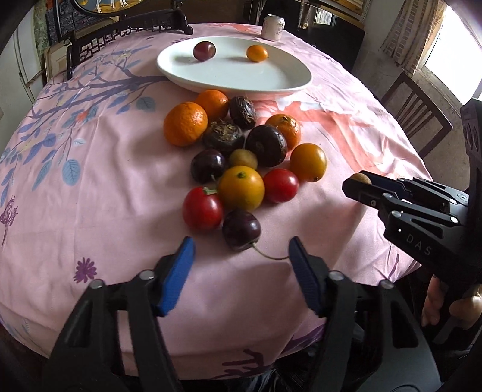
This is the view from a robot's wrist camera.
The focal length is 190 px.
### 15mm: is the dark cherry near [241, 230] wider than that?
Yes

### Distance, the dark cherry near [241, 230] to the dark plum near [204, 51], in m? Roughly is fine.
Approximately 0.30m

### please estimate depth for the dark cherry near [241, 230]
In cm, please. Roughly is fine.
Approximately 12cm

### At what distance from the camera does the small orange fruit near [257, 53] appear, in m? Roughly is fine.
Approximately 0.27m

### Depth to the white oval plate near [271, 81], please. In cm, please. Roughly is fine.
Approximately 26cm

